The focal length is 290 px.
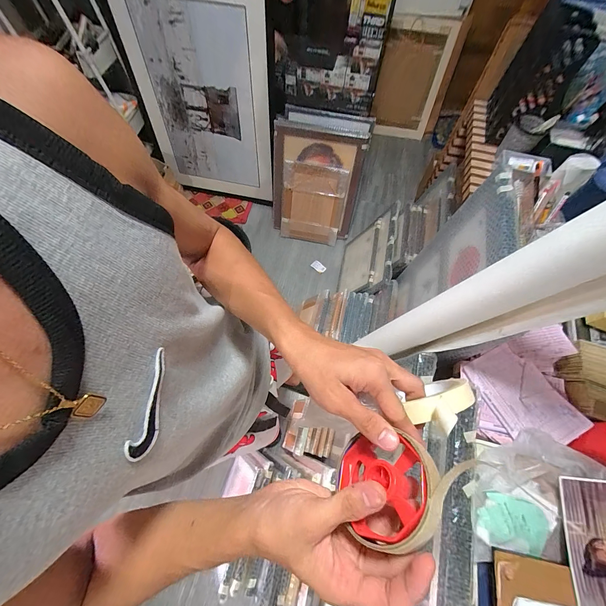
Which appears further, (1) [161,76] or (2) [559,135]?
(1) [161,76]

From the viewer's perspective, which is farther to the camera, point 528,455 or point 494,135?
point 494,135

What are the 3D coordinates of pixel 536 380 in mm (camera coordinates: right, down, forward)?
(509, 168, 621)

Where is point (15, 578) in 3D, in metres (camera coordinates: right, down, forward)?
(-0.151, 0.145, 0.150)

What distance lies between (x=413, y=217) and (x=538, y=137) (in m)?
0.516

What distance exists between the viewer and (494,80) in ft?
3.479

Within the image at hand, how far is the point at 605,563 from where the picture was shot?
0.456 metres

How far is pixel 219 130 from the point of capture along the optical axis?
58.16 inches

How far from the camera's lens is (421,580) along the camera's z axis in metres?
0.178

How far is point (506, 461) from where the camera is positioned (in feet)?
1.690

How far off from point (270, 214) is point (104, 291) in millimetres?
1850

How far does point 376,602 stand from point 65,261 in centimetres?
27.5

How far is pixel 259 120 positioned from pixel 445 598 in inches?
70.38

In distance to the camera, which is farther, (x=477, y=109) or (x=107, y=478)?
(x=477, y=109)

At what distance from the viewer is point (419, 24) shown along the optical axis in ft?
5.802

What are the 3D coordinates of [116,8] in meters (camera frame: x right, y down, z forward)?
(-0.733, -1.158, 1.122)

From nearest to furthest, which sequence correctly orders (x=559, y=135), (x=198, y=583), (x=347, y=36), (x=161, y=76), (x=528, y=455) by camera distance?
(x=528, y=455) → (x=559, y=135) → (x=198, y=583) → (x=347, y=36) → (x=161, y=76)

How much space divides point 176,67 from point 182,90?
0.299 feet

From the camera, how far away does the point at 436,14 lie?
1765 mm

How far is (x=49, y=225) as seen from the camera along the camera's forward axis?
142 millimetres

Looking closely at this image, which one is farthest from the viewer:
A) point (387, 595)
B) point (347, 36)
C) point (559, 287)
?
point (347, 36)

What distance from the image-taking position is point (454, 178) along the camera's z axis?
4.131 feet

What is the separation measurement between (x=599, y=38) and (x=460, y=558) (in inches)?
46.76
